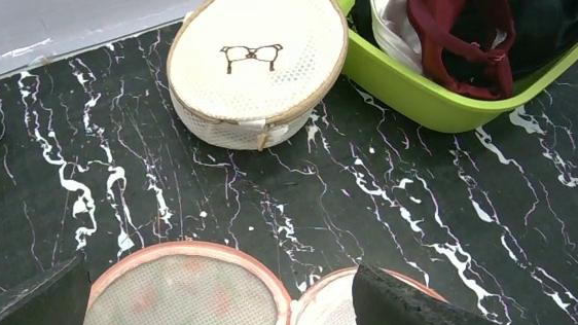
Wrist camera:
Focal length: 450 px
From the fingertips, the distance to the round cream case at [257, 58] comes to 0.290 m.
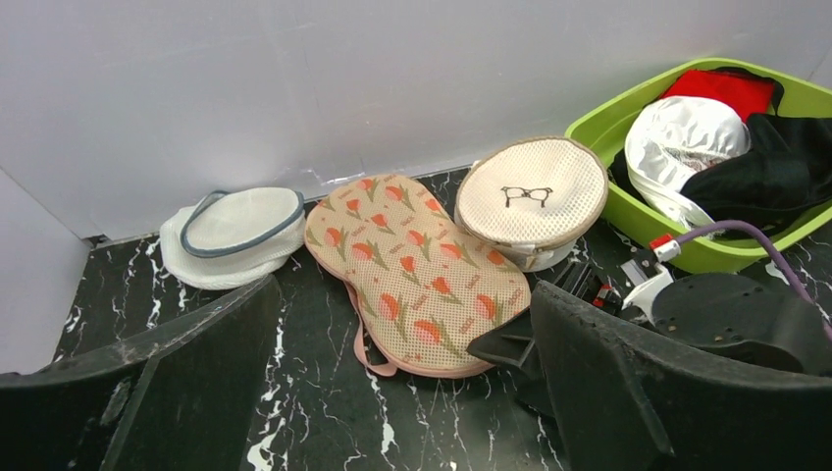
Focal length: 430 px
From the fingertips, the distance to the peanut-shaped beige leaf-print laundry bag at [412, 276] comes to 0.314 m.
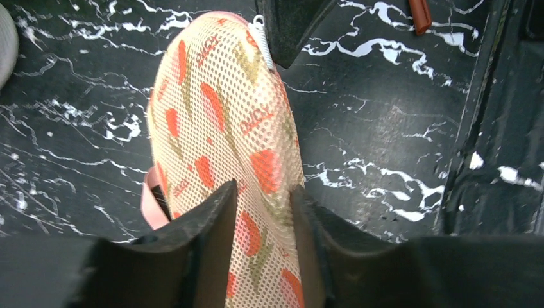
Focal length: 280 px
From the fingertips, the distance to the laundry bag at [224, 115] comes to 0.046 m.
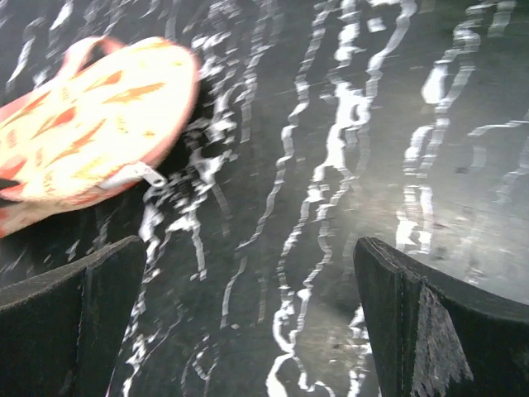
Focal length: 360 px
From the fingertips, the distance to the bag at [83, 124] comes to 0.154 m.
